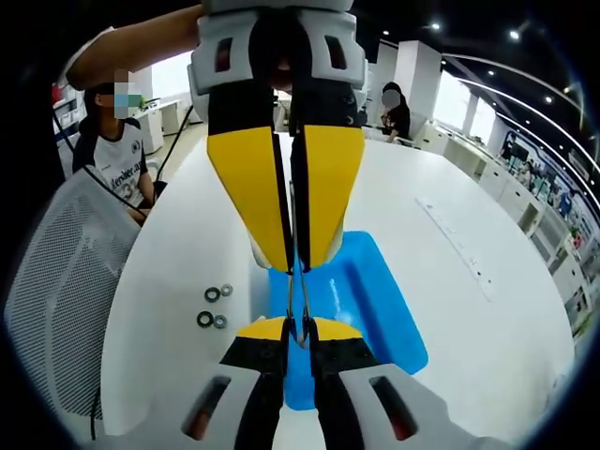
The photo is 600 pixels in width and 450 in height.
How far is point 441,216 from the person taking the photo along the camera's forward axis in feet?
1.230

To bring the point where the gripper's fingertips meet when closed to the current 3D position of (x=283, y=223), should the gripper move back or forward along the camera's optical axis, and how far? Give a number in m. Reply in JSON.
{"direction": "back", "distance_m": 0.067}

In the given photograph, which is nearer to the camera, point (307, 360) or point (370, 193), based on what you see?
point (307, 360)

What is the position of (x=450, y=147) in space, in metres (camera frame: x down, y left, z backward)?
(-1.158, -2.136, -2.085)

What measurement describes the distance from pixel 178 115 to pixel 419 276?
172.72 inches

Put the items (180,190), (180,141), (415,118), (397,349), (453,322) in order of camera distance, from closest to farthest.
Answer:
(397,349)
(453,322)
(180,190)
(415,118)
(180,141)

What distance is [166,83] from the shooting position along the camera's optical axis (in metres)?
2.661

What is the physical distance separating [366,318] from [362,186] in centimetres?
30.6

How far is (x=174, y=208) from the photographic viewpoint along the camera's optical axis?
307 millimetres

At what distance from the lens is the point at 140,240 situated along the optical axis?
0.791 ft

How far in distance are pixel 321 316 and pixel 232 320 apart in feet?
0.310

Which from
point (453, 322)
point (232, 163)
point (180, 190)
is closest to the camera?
point (232, 163)

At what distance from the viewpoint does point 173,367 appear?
0.128 m

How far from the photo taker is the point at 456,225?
35.5cm

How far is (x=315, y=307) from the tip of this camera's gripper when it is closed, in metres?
0.081

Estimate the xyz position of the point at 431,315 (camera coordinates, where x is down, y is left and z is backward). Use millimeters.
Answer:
(114, -169, -199)

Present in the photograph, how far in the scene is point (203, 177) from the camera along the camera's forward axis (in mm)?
394

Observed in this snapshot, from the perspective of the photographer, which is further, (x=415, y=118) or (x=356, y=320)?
(x=415, y=118)

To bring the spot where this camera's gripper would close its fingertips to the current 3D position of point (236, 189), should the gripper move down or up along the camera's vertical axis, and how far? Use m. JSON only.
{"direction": "up", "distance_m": 0.073}

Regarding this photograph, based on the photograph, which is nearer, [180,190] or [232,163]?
[232,163]

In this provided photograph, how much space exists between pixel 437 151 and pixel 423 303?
3142 millimetres

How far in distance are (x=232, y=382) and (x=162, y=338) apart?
179mm

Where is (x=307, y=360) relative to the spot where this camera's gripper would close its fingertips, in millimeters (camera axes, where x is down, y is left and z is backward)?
(64, 0, -31)

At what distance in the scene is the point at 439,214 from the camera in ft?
1.240

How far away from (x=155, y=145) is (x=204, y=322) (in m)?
3.551

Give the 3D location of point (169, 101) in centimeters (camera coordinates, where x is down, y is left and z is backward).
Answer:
(-276.9, 291.6, -293.1)

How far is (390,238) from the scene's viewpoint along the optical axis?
0.991 ft
